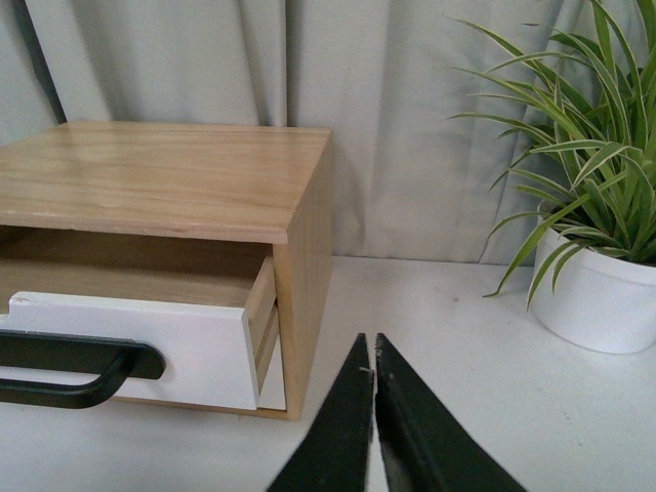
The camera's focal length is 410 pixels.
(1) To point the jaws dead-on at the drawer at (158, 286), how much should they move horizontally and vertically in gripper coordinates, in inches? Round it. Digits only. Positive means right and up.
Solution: (-6, -5)
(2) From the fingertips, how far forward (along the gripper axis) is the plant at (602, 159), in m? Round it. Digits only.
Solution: 0.18
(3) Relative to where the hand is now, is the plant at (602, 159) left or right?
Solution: right
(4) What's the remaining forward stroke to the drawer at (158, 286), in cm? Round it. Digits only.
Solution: 22
